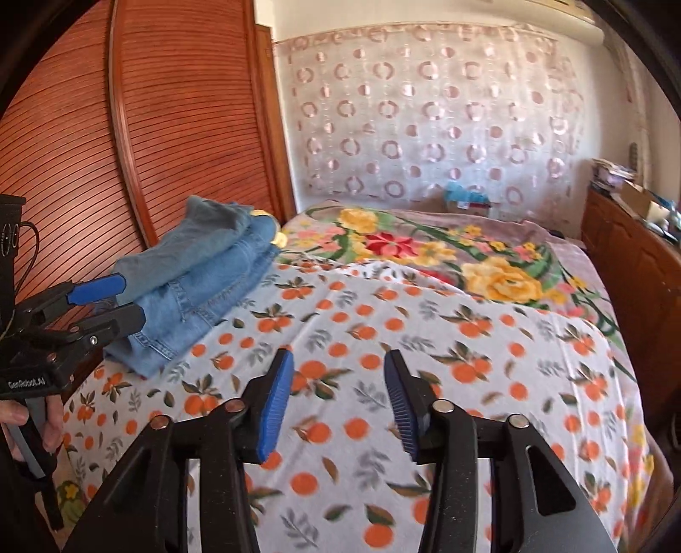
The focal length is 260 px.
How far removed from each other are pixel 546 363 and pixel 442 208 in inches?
73.87

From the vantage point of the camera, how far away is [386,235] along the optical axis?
1.133m

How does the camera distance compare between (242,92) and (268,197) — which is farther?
(268,197)

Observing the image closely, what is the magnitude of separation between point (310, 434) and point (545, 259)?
1.190 meters

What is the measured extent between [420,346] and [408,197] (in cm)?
189.0

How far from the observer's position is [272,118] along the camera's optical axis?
1081mm

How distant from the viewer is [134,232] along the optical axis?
616 millimetres

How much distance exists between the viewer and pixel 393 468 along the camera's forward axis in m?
0.221

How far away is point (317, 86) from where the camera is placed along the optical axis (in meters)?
1.666

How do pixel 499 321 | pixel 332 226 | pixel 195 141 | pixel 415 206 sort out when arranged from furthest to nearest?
pixel 415 206
pixel 332 226
pixel 195 141
pixel 499 321

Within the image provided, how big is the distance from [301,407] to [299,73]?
7.869 ft

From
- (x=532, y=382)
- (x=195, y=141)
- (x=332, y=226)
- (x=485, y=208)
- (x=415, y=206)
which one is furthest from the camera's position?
(x=415, y=206)

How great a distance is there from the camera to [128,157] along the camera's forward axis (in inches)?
20.43

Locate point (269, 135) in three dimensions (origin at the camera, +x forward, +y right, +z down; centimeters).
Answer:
(109.8, -31.4, -77.4)

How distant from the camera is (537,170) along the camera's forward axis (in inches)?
54.03

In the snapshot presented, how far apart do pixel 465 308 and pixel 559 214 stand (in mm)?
1937

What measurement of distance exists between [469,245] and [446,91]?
1.286 meters

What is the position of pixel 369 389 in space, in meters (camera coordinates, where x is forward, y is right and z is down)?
(0.302, 0.040, 0.108)

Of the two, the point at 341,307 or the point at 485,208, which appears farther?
the point at 485,208

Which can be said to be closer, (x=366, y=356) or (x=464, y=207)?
(x=366, y=356)

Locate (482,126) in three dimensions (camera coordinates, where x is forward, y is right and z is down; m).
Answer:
(1.405, 1.039, -1.198)

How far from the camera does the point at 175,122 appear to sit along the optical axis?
2.101 feet

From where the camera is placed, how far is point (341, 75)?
5.092 ft
